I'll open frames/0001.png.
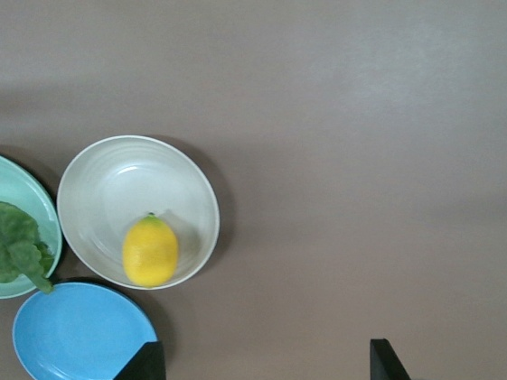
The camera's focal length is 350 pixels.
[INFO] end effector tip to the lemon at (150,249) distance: 10.8 inches
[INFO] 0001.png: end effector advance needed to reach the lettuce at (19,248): 10.7 inches
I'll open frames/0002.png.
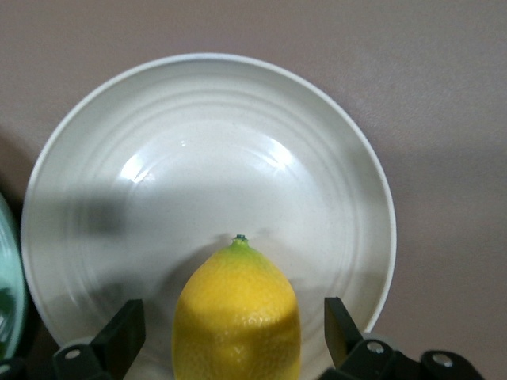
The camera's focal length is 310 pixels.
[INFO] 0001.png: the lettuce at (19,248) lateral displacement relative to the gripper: 12.8 inches left
